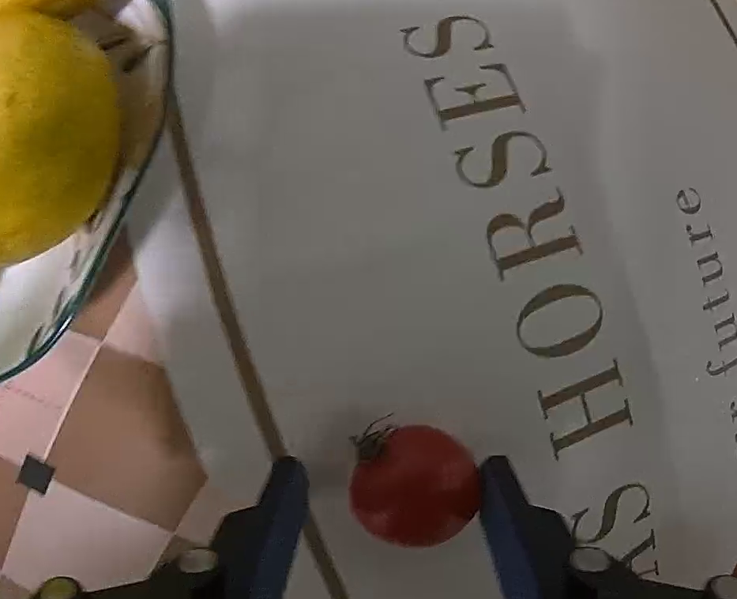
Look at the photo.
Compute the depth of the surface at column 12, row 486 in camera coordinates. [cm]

about 12.4 centimeters

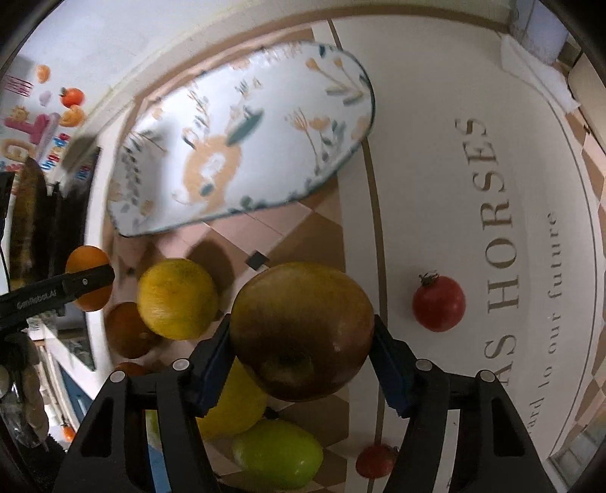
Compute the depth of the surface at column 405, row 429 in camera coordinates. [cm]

about 12.6 centimeters

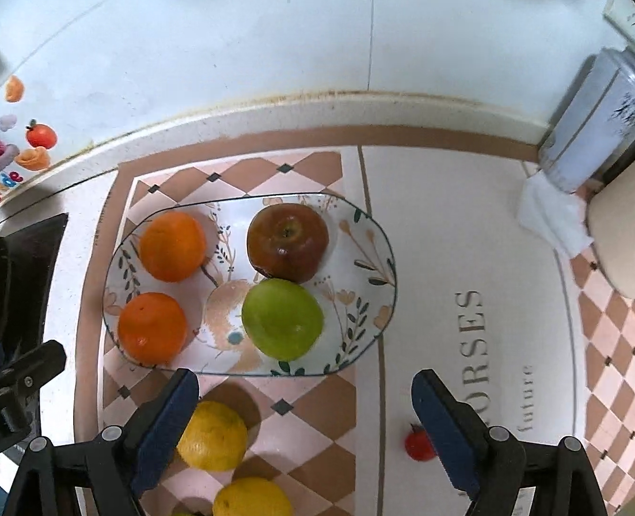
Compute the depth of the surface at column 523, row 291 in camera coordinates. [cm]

about 24.3 centimeters

